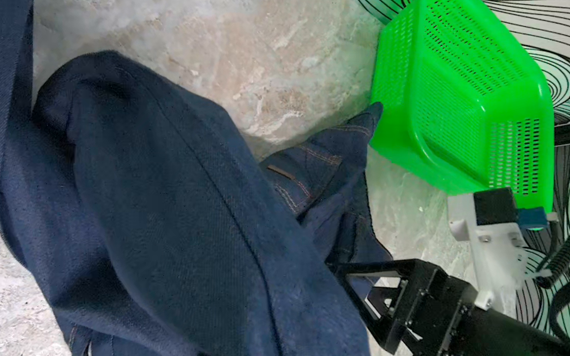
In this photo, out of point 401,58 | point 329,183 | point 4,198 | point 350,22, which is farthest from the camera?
point 350,22

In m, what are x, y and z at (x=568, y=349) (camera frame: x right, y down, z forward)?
(0.165, 0.095, 0.228)

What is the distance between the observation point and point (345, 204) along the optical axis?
0.40m

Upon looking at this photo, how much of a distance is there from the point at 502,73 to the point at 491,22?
4.56 inches

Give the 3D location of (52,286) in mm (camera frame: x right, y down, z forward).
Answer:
(-156, 68, 209)

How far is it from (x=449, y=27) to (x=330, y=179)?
346 mm

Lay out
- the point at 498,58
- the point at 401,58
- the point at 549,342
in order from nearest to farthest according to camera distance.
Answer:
1. the point at 549,342
2. the point at 401,58
3. the point at 498,58

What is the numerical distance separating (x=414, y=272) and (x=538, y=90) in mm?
565

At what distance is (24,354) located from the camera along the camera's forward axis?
0.792ft

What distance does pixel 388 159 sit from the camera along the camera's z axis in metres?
0.54

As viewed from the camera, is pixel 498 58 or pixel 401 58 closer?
pixel 401 58

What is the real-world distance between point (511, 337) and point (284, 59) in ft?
1.12

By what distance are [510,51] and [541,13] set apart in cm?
5.8

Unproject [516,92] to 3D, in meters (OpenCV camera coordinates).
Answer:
(0.403, -0.142, 0.678)

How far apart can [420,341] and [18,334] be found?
0.30 metres

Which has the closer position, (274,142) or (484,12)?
(274,142)

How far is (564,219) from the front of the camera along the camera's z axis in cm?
78.7

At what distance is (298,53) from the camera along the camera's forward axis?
1.501 ft

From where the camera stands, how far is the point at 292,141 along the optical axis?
1.426 ft

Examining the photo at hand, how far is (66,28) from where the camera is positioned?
0.29m

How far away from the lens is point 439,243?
602 millimetres

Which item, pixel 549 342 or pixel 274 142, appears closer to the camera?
pixel 549 342

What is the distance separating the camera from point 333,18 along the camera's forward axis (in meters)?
0.51
